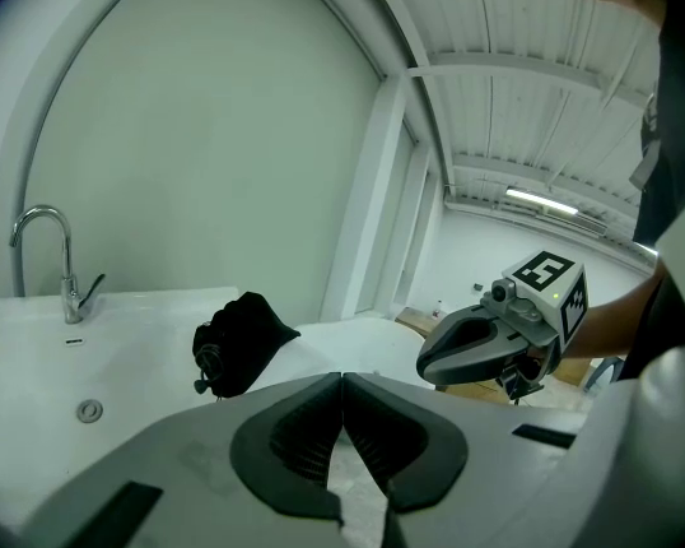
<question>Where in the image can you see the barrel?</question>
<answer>Not found.</answer>
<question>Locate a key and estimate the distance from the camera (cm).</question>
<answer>Key not found.</answer>
